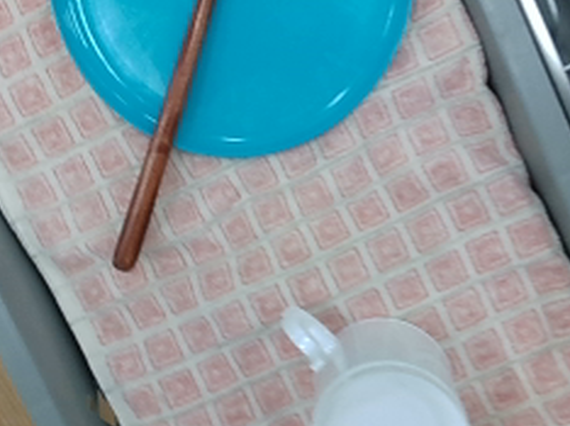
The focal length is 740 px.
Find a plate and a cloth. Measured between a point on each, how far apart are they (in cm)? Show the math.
Plate: at (305, 30), depth ≈ 36.3 cm
Cloth: at (405, 215), depth ≈ 37.7 cm
Difference in the image plane ≈ 10.3 cm
Depth difference = 37.7 - 36.3 = 1.4 cm
Distance = √(difference in the image plane² + depth difference²) = √(10.3² + 1.4²) = 10.4 cm
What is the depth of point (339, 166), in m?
0.374
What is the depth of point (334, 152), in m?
0.373
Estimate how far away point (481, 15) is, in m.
0.343
